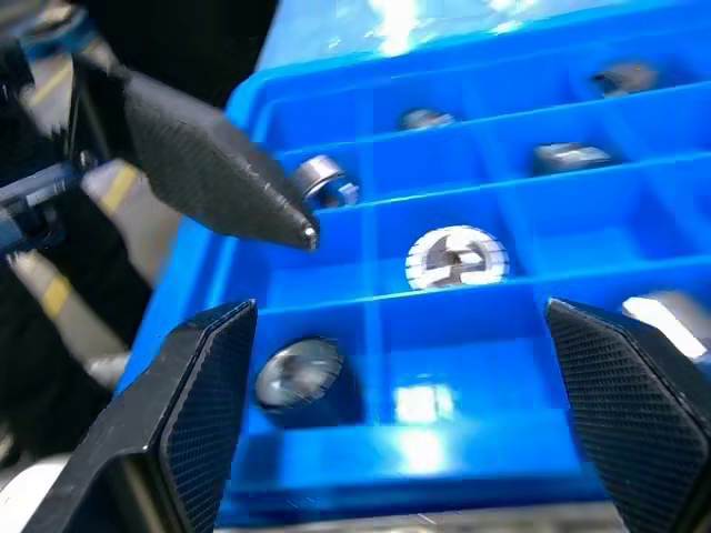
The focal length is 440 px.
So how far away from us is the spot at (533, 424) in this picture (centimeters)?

I'd say 9.6 centimeters.

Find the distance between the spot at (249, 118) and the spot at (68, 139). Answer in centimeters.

Just about 11.7 centimeters.

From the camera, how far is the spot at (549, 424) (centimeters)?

That's 9.6 centimeters.

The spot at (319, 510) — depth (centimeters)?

About 10.6 centimeters from the camera.

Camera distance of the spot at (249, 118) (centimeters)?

Depth: 22.3 centimeters.

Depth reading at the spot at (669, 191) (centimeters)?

Somewhere near 16.0 centimeters.

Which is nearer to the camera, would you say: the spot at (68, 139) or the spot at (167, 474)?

The spot at (167, 474) is closest.

